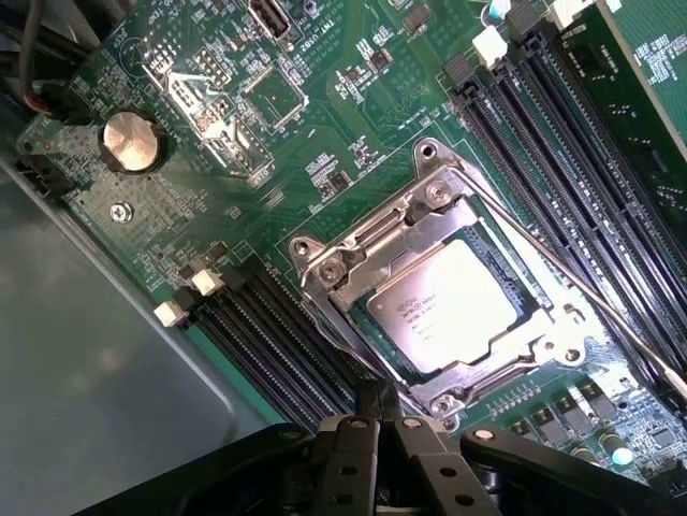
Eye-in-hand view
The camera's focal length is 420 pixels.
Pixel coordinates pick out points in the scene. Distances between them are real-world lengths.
The Euclidean distance from the spot at (x=530, y=118) to the spot at (x=643, y=182) measures 42mm.
Of the spot at (x=498, y=123) and the spot at (x=282, y=376), the camera is farther from the spot at (x=282, y=376).
The depth gap between the spot at (x=643, y=182) and the farther spot at (x=297, y=375) is 42mm.
A string stretched from the spot at (x=282, y=376) to the spot at (x=634, y=463) would measure 150mm.
